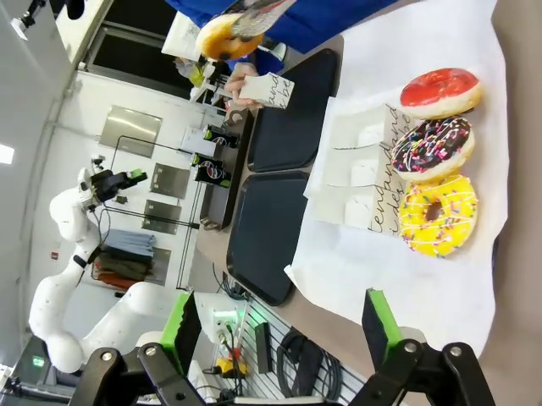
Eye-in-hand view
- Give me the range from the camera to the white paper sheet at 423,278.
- 30.4 centimetres or so.
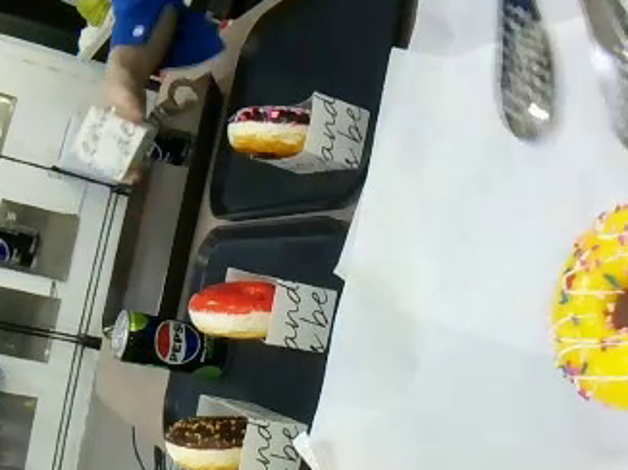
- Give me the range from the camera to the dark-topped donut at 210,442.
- 54.3 centimetres or so.
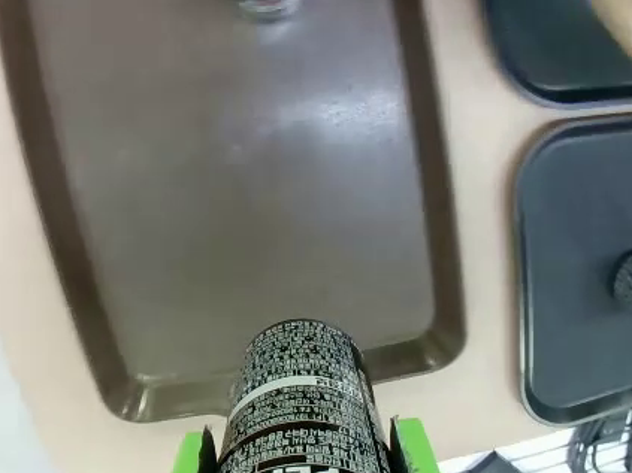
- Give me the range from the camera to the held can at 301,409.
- 15.8 centimetres or so.
